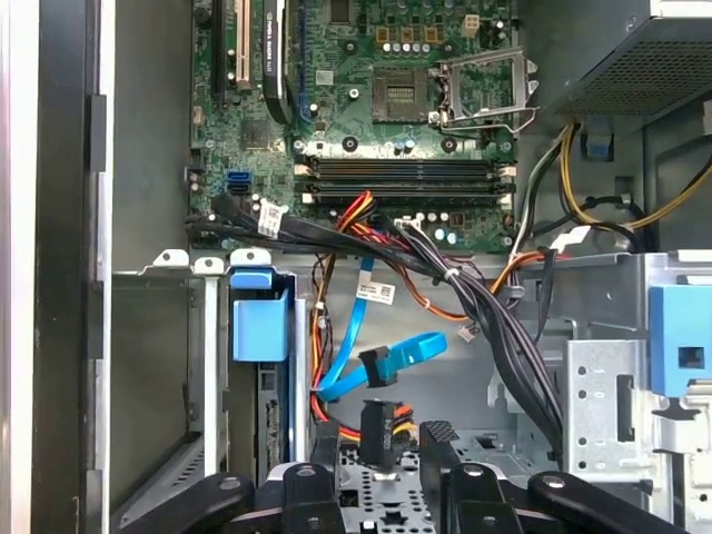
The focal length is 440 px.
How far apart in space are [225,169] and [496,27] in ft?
0.758

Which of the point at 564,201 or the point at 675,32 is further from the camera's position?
the point at 564,201

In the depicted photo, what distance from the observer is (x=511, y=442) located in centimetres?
33.7

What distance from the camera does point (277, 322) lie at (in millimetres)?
190

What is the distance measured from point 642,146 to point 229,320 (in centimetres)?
34.2

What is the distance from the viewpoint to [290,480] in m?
0.108

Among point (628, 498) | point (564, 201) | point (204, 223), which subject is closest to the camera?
point (628, 498)

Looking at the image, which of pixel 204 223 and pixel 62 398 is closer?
pixel 62 398

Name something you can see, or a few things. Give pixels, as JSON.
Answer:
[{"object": "loose blue flat cable", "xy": [389, 358]}]

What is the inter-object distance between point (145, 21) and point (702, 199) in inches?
14.62

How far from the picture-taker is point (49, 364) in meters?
0.170

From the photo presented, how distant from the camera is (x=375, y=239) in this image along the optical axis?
0.929 feet

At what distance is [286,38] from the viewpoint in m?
0.266

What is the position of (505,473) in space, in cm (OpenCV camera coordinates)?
(10.1, 13.3, 28.9)

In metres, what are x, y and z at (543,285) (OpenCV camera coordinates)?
(0.112, 0.008, 0.260)

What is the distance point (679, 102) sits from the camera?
0.939ft

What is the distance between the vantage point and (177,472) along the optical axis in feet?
0.812

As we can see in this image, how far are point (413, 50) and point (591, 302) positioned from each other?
0.739ft
